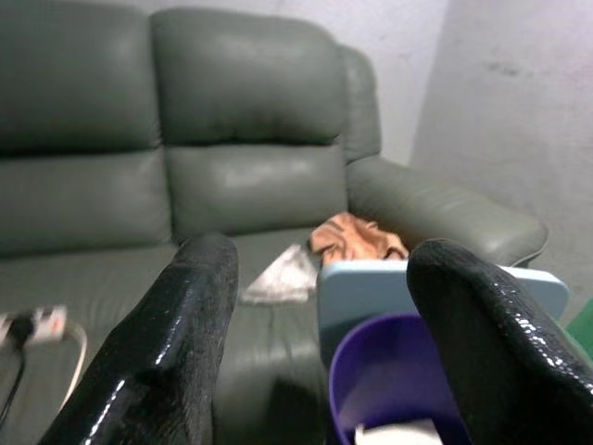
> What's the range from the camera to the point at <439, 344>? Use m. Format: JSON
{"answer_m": 0.086}
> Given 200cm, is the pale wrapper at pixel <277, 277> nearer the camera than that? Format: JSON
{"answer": true}
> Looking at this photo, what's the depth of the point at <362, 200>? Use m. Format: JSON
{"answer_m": 1.098}
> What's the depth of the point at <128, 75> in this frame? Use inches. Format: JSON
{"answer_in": 34.6}
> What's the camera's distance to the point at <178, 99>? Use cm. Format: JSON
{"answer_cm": 92.4}
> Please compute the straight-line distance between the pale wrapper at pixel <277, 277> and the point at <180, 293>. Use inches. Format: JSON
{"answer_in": 30.7}
